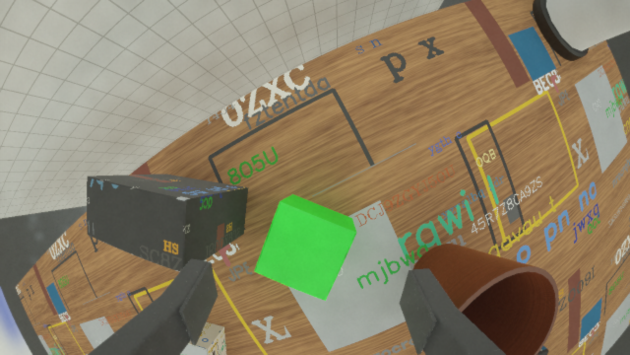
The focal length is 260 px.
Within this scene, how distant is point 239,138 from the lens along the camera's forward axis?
0.21 metres

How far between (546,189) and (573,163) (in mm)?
56

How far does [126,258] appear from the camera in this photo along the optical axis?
226 mm

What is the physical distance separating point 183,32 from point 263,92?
21.9 centimetres

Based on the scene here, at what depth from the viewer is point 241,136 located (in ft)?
0.69

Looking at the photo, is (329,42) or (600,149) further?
(329,42)

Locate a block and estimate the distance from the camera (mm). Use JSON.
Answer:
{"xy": [306, 246], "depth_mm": 156}

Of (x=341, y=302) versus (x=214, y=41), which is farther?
(x=214, y=41)

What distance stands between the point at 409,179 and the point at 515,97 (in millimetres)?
140

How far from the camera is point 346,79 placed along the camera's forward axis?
20.1cm

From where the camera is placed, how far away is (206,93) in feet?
1.66

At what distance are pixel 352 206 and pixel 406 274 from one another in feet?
0.25

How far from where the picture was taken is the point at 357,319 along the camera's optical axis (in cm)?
20.6

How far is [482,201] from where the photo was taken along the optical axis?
0.19 metres

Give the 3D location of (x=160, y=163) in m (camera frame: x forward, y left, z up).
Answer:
(0.218, 0.147, 0.014)

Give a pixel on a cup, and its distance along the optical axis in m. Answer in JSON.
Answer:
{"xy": [503, 306], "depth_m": 0.144}

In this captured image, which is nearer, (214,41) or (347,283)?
(347,283)

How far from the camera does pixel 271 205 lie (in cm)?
20.9

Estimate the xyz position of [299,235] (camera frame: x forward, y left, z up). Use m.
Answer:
(0.156, 0.009, -0.035)

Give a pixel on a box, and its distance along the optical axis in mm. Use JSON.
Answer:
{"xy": [164, 216], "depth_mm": 117}
